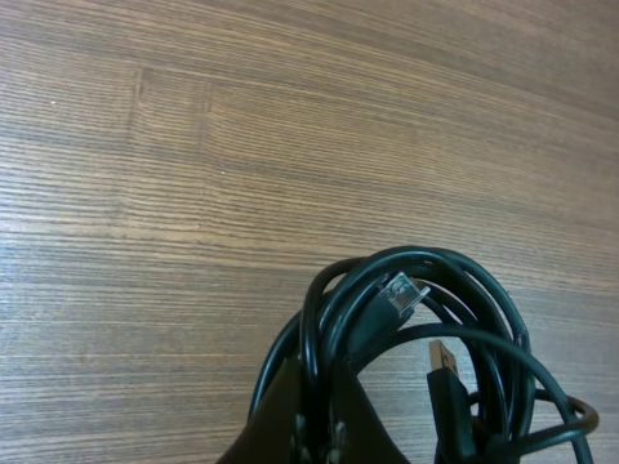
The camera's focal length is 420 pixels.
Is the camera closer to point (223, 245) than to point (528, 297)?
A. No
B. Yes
B.

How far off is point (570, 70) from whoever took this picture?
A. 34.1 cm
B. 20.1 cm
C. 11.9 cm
A.

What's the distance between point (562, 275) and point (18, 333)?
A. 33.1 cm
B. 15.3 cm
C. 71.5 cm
A.

